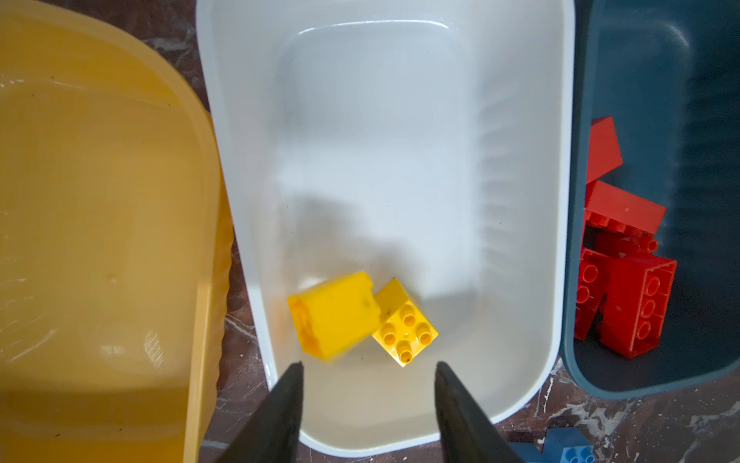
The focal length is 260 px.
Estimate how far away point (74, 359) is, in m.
0.172
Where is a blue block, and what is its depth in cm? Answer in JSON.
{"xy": [569, 447], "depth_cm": 23.3}
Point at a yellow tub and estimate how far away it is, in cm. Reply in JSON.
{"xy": [116, 237], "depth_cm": 16.3}
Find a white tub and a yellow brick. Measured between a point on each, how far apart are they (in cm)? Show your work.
White tub: at (391, 113), depth ≈ 17.3 cm
Yellow brick: at (407, 332), depth ≈ 16.3 cm
Difference in the image plane ≈ 13.3 cm
Depth difference = 17.3 − 16.3 = 1.0 cm
Total distance = √(difference in the image plane² + depth difference²) = √(13.3² + 1.0²) = 13.3 cm
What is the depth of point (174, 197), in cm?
16.2
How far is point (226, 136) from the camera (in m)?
0.106
